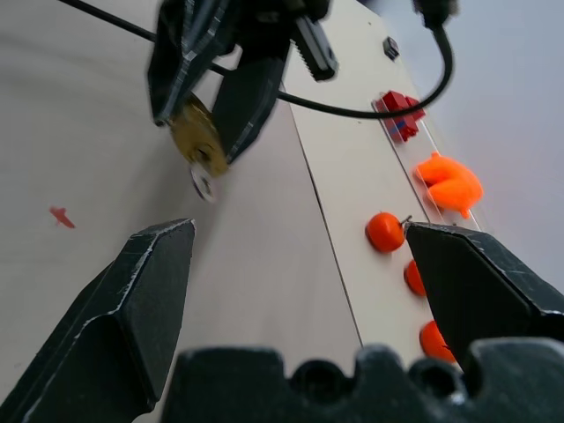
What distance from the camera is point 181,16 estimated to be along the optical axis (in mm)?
101

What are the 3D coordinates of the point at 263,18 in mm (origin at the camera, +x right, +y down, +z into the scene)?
(-7, -81, 145)

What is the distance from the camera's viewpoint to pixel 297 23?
145mm

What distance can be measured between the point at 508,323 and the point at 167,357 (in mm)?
68

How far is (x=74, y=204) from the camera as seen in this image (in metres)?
0.209

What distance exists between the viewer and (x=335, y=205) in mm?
366

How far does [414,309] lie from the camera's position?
0.358 metres

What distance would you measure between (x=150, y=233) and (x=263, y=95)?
0.086 metres

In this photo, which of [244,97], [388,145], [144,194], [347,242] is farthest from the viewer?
[388,145]

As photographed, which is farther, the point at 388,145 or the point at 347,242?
the point at 388,145

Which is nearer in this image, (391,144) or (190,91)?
(190,91)

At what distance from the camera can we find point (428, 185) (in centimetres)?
50.3

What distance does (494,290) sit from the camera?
0.065 meters

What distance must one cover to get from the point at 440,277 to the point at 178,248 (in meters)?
0.066

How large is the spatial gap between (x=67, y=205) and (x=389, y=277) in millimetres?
295

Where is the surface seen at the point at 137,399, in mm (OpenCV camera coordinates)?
(-28, 37, 67)

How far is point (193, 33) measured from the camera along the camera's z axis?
0.102 m

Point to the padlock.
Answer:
(196, 135)
